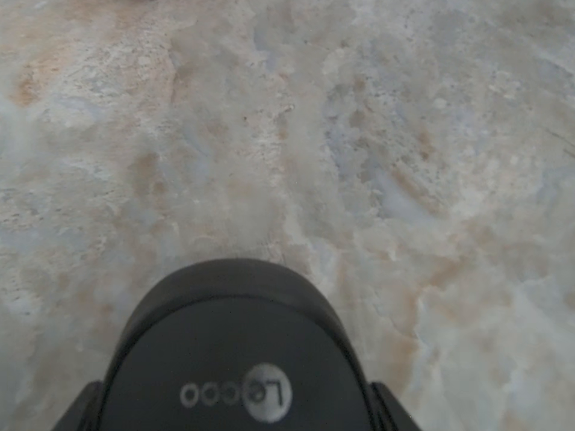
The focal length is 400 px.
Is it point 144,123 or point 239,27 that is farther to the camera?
point 239,27

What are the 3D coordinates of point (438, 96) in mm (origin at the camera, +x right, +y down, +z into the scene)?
(60, -46, 170)

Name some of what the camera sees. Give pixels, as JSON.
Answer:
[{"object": "black oval mouse", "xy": [233, 335]}]

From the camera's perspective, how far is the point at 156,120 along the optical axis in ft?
0.480

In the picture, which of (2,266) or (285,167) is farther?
(285,167)

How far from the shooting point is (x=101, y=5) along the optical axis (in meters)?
0.170

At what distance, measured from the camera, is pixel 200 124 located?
148 mm

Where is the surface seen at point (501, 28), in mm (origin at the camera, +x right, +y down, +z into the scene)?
(99, -83, 196)

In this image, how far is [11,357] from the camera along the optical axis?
0.343 ft

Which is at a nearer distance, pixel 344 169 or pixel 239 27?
pixel 344 169

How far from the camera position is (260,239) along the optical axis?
0.130 meters

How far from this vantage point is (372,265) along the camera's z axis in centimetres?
13.2

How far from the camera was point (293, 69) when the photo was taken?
0.547 feet

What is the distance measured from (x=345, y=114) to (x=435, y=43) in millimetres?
63

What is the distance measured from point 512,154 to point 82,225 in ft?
0.509

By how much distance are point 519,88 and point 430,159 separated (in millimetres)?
59

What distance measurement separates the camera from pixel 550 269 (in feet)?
0.461
